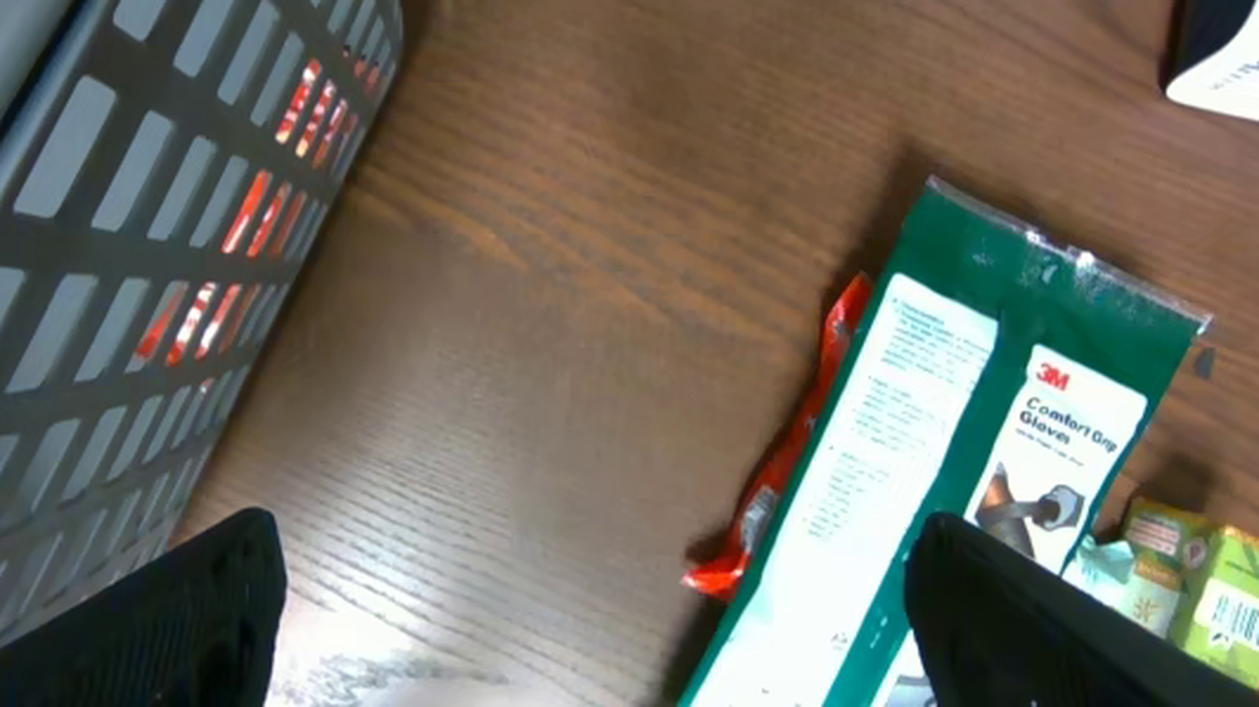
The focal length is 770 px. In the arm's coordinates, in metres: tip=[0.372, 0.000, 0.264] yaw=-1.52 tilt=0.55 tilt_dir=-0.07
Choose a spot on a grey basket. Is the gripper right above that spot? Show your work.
Grey basket: at (60, 280)
Going straight down, the gripper lands at: (545, 400)
Gap right in the picture ~ -0.098 m
Gap up in the picture ~ 0.037 m
Picture right, in the arm's axes = (cos(yaw), sin(yaw)) = (cos(-1.52), sin(-1.52)) = (0.051, -0.999)
Picture up, in the arm's axes = (-sin(yaw), cos(yaw)) = (0.999, 0.051)
Move = gap right * picture right + gap up * picture up = -0.098 * (0.051, -0.999) + 0.037 * (0.999, 0.051) = (0.032, 0.100) m
New position = tip + move = (0.372, 0.000) + (0.032, 0.100) = (0.404, 0.100) m
Distance to move = sqrt(0.032**2 + 0.100**2) = 0.105 m
Lined up (within 0.02 m)? 0.105 >= 0.02, so no
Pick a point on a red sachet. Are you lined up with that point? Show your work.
Red sachet: at (713, 578)
Going straight down, the gripper lands at: (545, 400)
Gap right in the picture ~ 0.078 m
Gap up in the picture ~ -0.079 m
Picture right, in the arm's axes = (cos(yaw), sin(yaw)) = (cos(-1.52), sin(-1.52)) = (0.051, -0.999)
Picture up, in the arm's axes = (-sin(yaw), cos(yaw)) = (0.999, 0.051)
Move = gap right * picture right + gap up * picture up = 0.078 * (0.051, -0.999) + (-0.079) * (0.999, 0.051) = (-0.075, -0.082) m
New position = tip + move = (0.372, 0.000) + (-0.075, -0.082) = (0.297, -0.082) m
Distance to move = sqrt((-0.075)**2 + (-0.082)**2) = 0.111 m
Lined up (within 0.02 m)? 0.111 >= 0.02, so no
